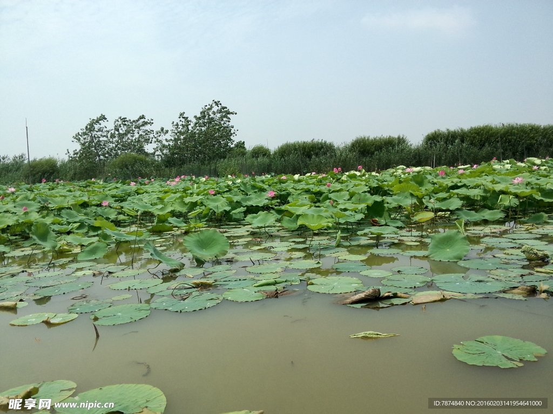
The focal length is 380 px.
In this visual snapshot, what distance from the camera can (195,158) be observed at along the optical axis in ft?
59.8

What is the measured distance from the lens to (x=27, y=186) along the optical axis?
29.3 feet

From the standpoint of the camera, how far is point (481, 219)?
9.67ft

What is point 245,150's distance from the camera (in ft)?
65.1

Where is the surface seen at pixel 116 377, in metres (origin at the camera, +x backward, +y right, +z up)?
(-1.01, -0.42, -0.45)

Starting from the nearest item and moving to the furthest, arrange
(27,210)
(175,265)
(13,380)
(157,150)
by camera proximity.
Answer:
(13,380)
(175,265)
(27,210)
(157,150)

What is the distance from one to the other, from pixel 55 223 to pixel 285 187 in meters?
2.50

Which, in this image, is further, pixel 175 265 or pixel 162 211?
pixel 162 211

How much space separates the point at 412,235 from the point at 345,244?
57 centimetres

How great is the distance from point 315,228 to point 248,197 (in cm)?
157

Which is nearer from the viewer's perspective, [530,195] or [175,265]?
[175,265]

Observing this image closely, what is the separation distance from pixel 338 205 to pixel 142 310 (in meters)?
2.15

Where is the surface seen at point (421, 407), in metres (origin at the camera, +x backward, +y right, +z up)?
(-0.83, 0.31, -0.44)

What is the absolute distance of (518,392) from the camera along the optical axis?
0.87 m

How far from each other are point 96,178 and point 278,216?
13.1m

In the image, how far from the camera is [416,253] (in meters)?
2.23

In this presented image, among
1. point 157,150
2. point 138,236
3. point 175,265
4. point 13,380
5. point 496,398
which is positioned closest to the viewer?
point 496,398

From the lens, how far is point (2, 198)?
17.6ft

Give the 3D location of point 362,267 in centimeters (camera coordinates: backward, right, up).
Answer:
(-197, 44, -31)

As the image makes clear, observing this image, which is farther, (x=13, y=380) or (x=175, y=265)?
(x=175, y=265)

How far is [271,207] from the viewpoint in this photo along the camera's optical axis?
4457 mm

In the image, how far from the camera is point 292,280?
5.82ft

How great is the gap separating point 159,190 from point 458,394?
18.9 ft
